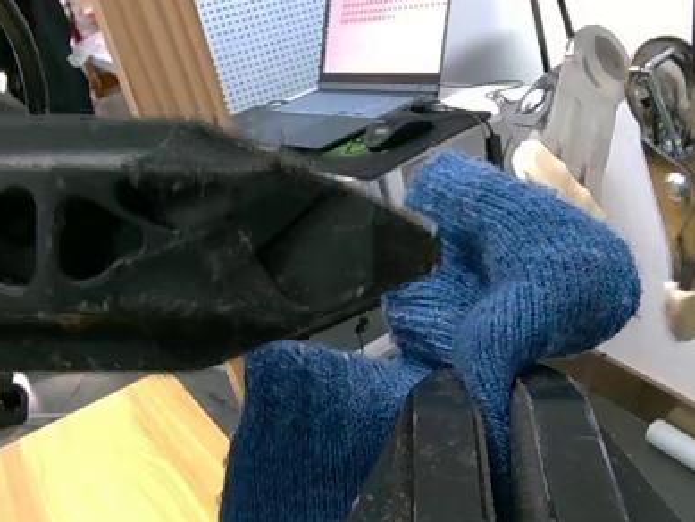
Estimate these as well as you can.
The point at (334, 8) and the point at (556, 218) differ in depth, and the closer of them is the point at (556, 218).
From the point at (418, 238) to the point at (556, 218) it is 3 cm.
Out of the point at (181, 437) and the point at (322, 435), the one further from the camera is the point at (181, 437).
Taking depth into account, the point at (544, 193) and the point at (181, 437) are 36 cm apart.
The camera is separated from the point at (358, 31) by 123 cm.
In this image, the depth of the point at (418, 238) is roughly 8 cm.
